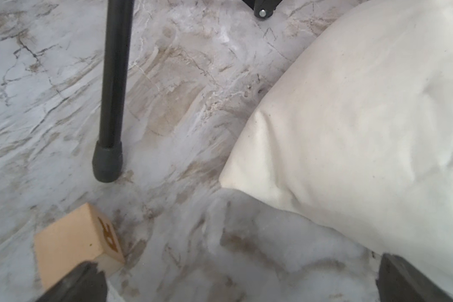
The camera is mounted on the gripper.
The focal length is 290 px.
**Question:** What is the remaining forward travel for the fingers to reach the small wooden block at column 73, row 243?
[A] 2.1 centimeters [B] 7.7 centimeters [C] 4.0 centimeters [D] 1.1 centimeters
**Answer:** C

**Question:** Does aligning the hand with the small wooden block at column 73, row 243 involve moving right?
[A] Yes [B] No
**Answer:** B

